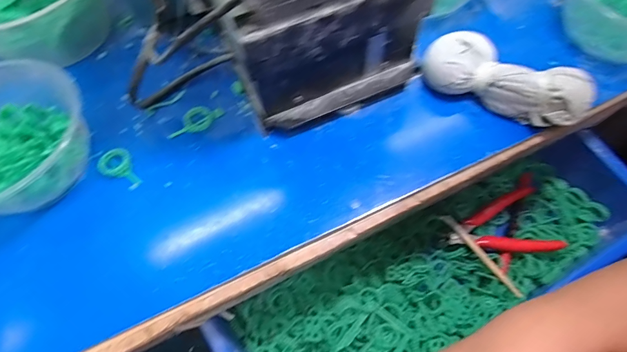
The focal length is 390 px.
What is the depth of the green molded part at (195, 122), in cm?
35.4
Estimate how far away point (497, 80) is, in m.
0.316
